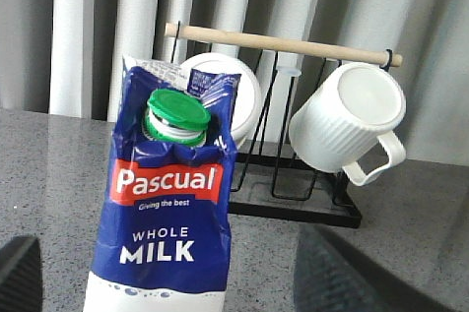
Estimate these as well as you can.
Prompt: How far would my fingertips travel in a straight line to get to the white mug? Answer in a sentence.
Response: The white mug sits 36 centimetres from the gripper's fingertips.

